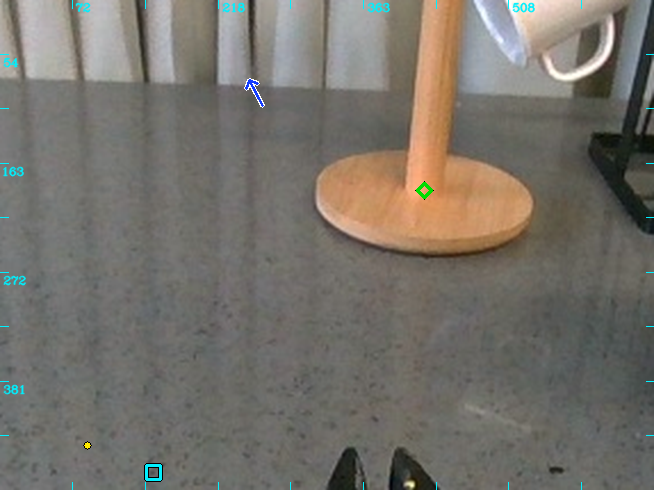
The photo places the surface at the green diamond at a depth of 53.0 centimeters.
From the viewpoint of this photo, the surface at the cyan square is 32.4 centimeters away.
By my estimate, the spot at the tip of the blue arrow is 74.8 centimeters from the camera.
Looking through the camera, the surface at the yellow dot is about 33.4 centimeters away.
